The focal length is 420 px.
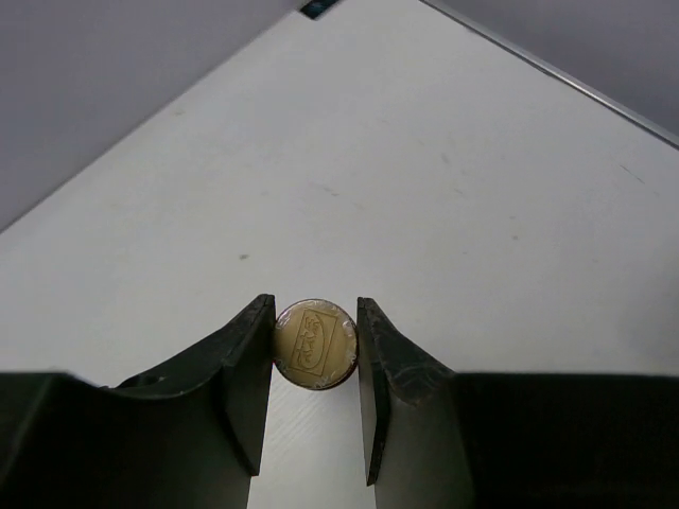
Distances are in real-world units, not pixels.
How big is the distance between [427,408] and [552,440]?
0.55 inches

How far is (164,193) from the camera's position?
0.449 metres

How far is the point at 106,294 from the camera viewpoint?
412 mm

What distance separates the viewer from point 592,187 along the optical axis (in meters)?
0.415

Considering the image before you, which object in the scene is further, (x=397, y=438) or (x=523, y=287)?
(x=523, y=287)

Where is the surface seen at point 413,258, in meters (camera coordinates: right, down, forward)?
(0.079, 0.000, 0.403)

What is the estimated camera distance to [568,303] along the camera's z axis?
14.80 inches

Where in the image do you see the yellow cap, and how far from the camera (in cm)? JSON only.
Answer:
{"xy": [313, 343], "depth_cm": 13.0}

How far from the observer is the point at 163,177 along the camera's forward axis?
1.494ft

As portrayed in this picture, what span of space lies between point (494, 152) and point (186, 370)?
0.430m

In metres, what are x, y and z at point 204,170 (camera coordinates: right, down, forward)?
(-0.139, -0.097, 0.455)

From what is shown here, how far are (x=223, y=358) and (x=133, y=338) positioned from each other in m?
0.352

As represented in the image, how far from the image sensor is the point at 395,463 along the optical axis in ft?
0.209

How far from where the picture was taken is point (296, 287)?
0.400 metres

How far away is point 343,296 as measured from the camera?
39.4cm

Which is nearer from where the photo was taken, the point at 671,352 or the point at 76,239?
the point at 671,352

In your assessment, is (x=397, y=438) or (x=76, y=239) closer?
(x=397, y=438)

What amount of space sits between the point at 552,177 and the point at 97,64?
47.1 centimetres
